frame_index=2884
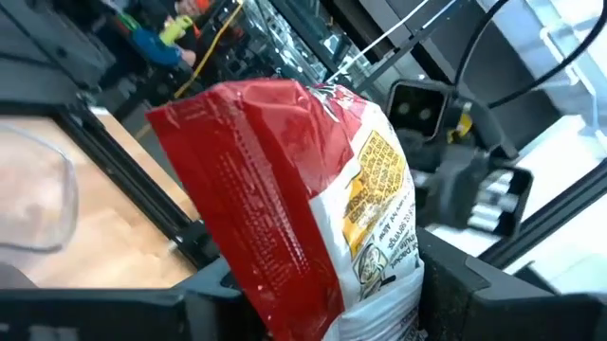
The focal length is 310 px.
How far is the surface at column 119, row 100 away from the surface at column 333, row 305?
about 299 centimeters
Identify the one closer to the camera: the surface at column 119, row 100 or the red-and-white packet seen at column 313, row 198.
the red-and-white packet seen at column 313, row 198
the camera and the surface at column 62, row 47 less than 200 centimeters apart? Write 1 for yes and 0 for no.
0
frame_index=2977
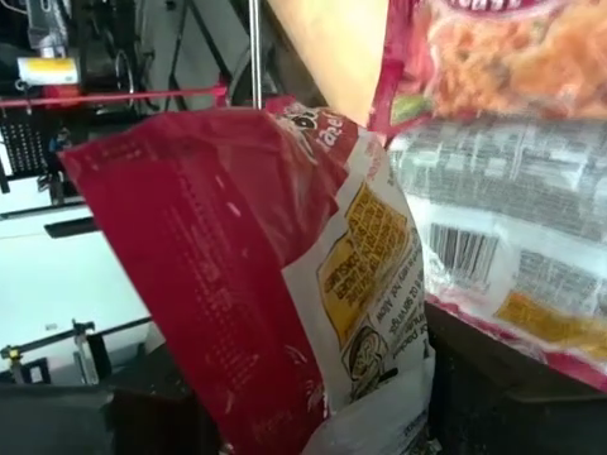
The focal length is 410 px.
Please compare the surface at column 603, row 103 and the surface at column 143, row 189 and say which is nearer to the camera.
the surface at column 143, row 189
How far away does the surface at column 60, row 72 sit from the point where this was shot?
about 174 centimeters
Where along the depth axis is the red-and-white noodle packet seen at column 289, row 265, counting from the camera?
about 6 centimeters
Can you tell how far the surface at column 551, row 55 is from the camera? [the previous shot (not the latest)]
about 258 centimeters
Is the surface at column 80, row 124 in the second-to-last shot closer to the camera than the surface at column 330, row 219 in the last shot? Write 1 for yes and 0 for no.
0
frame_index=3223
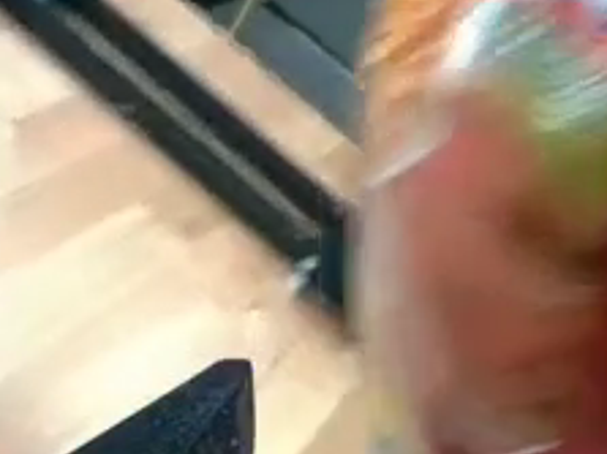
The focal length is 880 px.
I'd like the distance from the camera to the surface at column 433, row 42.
about 12 centimeters
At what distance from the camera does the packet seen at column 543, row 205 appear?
about 11 centimeters
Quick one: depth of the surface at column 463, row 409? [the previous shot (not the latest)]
about 7 centimeters
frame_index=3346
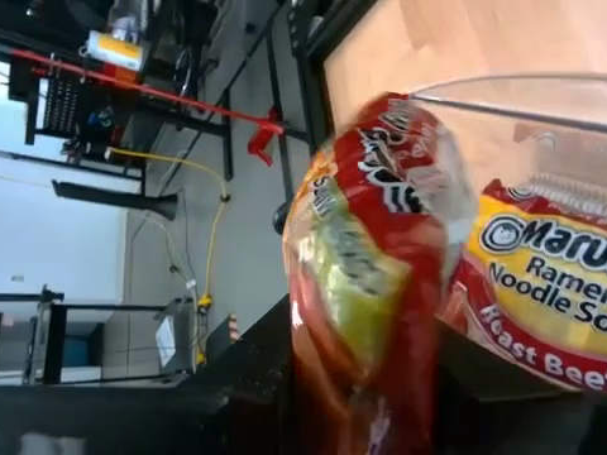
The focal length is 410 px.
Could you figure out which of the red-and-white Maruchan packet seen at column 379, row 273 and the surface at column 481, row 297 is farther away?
the surface at column 481, row 297
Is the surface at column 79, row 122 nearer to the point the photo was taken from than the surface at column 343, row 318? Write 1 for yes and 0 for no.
0
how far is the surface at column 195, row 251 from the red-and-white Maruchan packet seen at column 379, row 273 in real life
about 319 centimeters
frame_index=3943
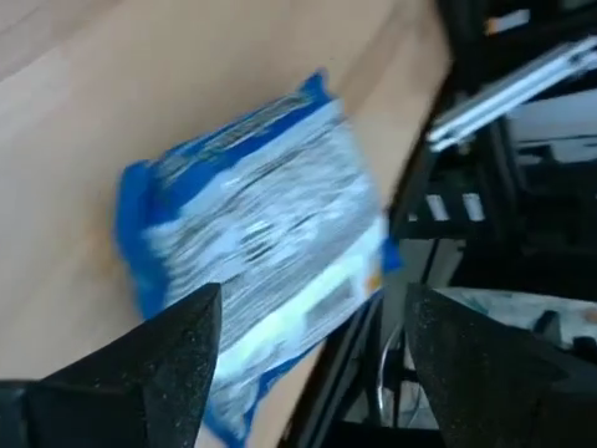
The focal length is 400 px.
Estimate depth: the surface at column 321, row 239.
about 15 centimeters
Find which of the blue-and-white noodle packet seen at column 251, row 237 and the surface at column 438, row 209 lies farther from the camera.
the surface at column 438, row 209
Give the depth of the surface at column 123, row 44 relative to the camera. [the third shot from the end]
about 69 centimeters
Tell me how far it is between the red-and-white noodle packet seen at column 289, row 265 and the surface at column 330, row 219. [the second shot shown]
about 1 centimeter
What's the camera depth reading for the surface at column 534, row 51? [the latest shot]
about 37 centimeters
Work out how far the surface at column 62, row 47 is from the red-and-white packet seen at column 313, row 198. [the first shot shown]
about 340 centimeters
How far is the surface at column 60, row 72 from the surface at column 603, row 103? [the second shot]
about 210 centimeters
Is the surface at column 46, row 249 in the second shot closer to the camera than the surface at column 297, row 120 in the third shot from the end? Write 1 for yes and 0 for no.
0
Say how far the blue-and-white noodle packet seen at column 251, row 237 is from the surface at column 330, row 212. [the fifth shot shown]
about 4 centimeters
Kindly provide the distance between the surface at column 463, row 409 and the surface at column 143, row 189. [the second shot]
about 6 centimeters
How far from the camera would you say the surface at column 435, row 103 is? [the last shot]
about 38 centimeters
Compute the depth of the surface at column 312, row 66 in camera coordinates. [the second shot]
about 31 centimeters
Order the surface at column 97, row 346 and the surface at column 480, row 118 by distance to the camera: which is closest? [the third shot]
the surface at column 480, row 118
